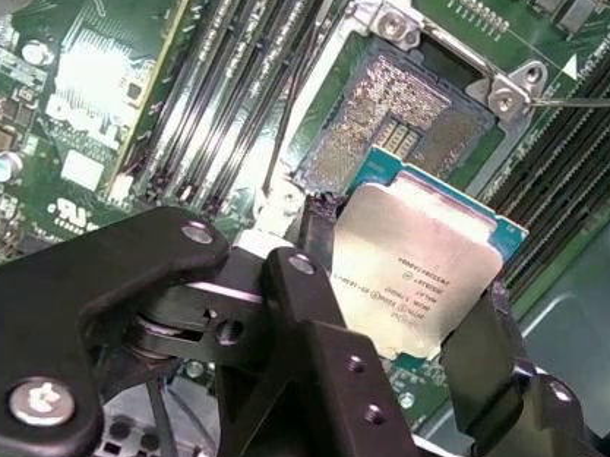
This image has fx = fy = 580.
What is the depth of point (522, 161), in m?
0.216
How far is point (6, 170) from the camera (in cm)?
21.5
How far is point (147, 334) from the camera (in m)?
0.101
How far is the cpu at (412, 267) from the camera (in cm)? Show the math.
Actual size ~ 4.2 cm
Opposite edges: (336, 222), (473, 304)
Size in pixels = sqrt((473 - 336)**2 + (304 - 222)**2) = 160 px
Depth = focal length * actual size / size in pixels = 580 * 4.2 / 160 = 15.2 cm
